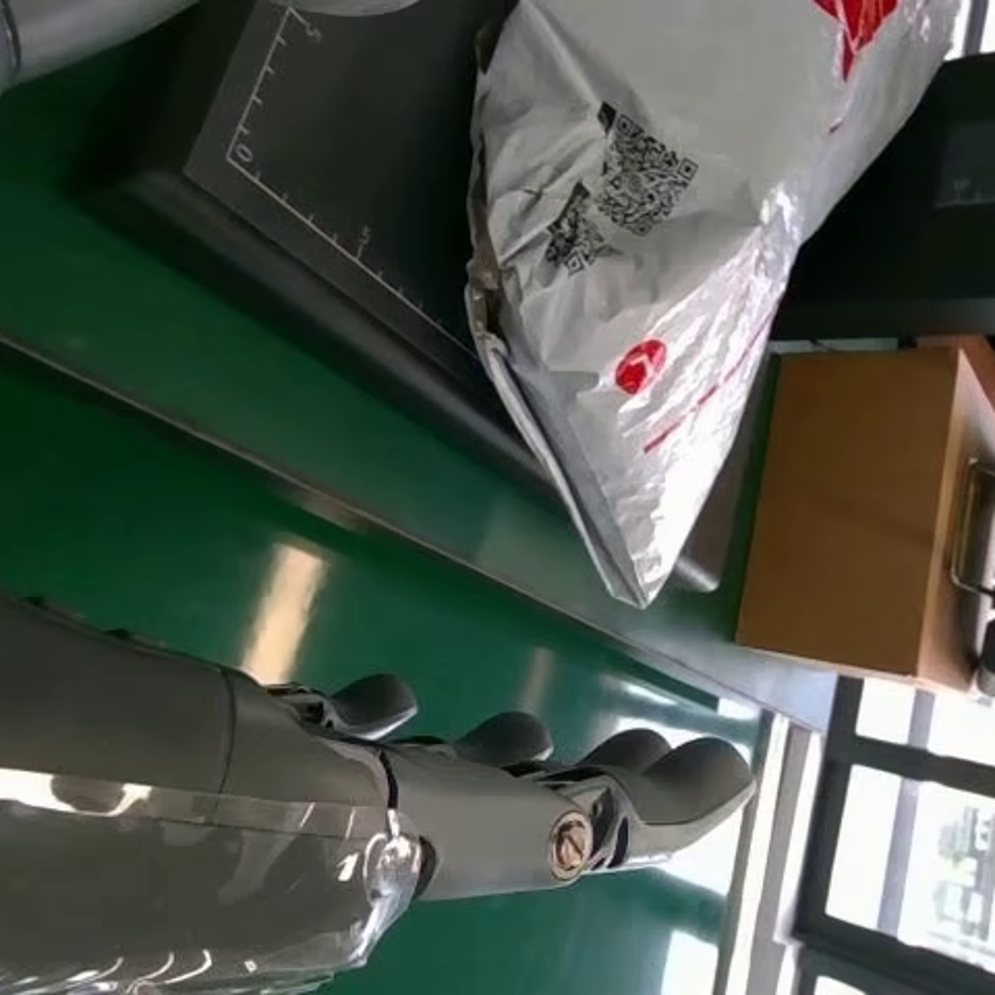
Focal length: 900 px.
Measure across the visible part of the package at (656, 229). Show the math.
Actual size: about 12.2 cm
Edges: (473, 132), (780, 295)
Apparent size = sqrt((780 - 473)^2 + (295 - 132)^2) = 348 px
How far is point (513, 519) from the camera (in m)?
0.39
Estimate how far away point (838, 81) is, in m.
0.32
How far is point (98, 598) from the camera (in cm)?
29.2
